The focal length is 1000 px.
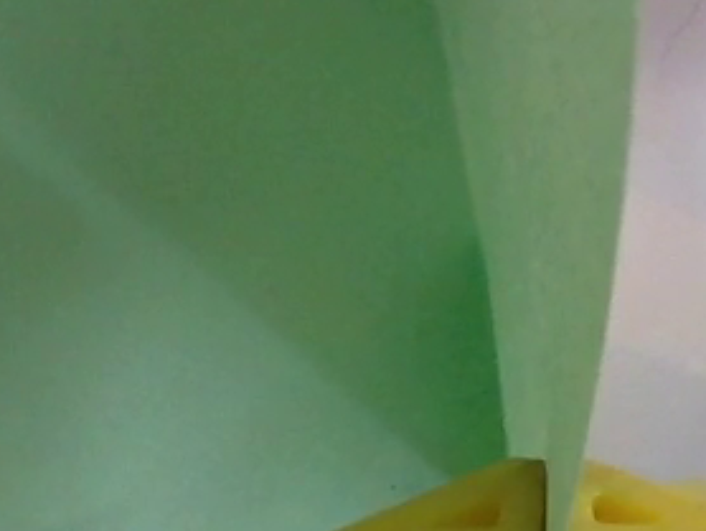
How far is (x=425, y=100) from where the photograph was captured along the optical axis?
0.147 m

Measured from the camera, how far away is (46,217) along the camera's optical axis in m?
0.107

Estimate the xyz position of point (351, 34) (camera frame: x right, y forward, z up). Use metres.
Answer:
(0.000, 0.131, 0.030)

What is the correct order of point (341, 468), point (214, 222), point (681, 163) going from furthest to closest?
point (681, 163) → point (341, 468) → point (214, 222)

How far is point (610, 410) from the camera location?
24.2 cm

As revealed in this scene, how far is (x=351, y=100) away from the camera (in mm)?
135

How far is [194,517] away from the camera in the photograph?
0.138 m

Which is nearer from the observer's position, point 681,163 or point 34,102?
point 34,102

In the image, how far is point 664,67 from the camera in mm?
208

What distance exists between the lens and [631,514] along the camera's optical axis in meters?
0.080

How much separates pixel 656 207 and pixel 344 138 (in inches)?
4.60

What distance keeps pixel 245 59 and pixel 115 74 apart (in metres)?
0.017

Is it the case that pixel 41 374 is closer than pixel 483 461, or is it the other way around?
pixel 41 374

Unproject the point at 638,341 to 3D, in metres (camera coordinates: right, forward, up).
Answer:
(0.070, 0.244, -0.019)

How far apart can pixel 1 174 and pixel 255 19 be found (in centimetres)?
3.4

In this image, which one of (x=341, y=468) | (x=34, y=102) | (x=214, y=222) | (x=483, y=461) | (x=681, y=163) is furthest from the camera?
(x=681, y=163)

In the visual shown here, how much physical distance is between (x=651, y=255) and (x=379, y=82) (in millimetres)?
119

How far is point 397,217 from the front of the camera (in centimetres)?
15.1

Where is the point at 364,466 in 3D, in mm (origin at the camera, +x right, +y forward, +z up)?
(2, 165, -31)

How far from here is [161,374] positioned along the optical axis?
12.5 cm

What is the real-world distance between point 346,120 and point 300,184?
11 mm

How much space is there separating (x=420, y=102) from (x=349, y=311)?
1.26 inches

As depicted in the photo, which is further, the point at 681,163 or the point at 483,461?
the point at 681,163
